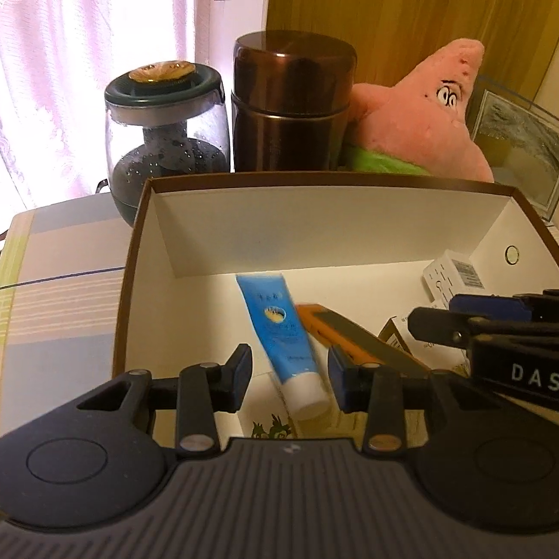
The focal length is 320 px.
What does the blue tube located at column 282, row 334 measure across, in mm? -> 37
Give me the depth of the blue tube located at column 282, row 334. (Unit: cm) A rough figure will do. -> 26
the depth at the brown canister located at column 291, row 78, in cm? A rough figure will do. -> 22
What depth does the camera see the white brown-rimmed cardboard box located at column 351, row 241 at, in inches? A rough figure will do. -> 11
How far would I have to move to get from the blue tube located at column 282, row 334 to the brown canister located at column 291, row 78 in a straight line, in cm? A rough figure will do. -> 21
